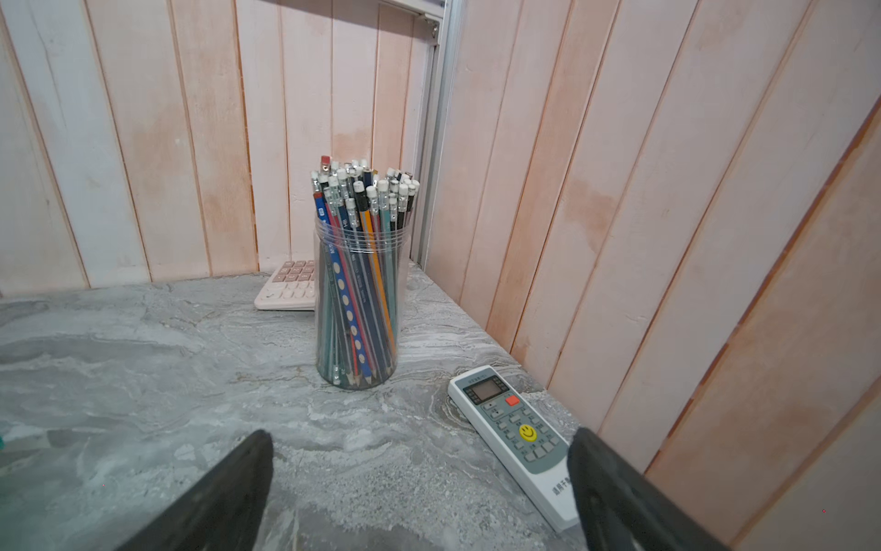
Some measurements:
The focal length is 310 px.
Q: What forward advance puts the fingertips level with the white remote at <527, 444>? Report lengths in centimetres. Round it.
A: About 10 centimetres.
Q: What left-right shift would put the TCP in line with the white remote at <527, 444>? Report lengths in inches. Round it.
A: 4 inches to the right, more or less.
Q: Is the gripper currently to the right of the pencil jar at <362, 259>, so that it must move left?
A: Yes
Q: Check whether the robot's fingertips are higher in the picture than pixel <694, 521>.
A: Yes.
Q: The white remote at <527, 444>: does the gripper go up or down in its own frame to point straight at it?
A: Move the gripper down.
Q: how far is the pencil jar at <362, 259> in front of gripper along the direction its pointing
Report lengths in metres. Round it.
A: Approx. 0.16 metres.
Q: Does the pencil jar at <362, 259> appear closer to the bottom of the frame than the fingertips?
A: No.
